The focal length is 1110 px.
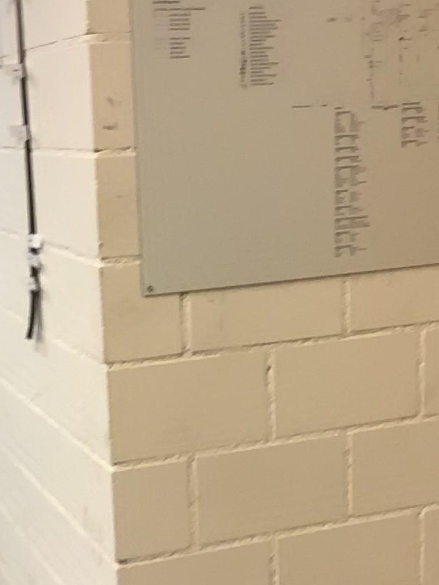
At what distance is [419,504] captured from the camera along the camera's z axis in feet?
5.92

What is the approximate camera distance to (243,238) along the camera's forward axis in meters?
1.59

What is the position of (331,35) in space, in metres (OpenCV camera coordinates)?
(0.16, -0.36, 1.60)

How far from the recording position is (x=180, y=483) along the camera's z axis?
1.60 m

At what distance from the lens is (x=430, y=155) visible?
172cm

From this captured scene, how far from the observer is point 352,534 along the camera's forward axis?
175 centimetres

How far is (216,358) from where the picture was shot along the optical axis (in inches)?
63.0

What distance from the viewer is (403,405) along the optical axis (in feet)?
5.78

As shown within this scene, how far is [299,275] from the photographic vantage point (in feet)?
5.39

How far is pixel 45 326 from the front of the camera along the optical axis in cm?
173
